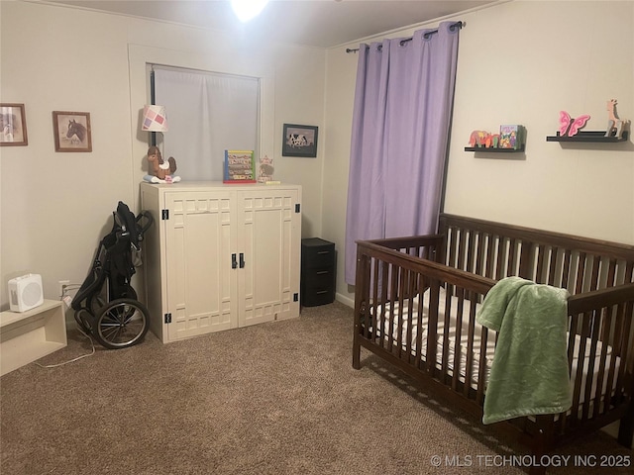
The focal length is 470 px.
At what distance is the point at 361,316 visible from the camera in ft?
9.64

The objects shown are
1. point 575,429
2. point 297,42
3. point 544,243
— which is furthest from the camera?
point 297,42

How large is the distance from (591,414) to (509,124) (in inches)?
63.5

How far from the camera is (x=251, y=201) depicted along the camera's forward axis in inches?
136

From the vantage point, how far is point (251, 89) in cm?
395

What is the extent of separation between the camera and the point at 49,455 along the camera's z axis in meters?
2.08

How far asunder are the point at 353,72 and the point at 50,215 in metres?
2.58

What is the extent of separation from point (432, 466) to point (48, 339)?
2578mm

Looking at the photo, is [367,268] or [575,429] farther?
[367,268]

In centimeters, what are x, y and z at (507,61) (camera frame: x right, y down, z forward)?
(112, -104, 277)

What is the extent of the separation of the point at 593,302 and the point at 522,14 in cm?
172

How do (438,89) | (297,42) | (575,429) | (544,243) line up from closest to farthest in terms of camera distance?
(575,429) → (544,243) → (438,89) → (297,42)

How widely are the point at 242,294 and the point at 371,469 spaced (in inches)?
70.9

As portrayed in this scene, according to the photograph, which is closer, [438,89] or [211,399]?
[211,399]

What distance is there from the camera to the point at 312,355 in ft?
10.4

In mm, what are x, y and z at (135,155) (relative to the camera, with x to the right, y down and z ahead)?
(-1357, -610, 3514)

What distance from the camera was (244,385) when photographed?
275cm

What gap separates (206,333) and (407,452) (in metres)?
1.79

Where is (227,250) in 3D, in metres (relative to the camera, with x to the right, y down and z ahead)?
(-0.65, 0.10, 3.43)

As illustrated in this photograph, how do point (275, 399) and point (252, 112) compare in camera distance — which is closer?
point (275, 399)

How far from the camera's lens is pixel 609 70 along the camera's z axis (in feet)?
7.49

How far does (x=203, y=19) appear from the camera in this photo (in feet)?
11.0

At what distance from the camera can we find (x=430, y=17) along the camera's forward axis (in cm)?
314
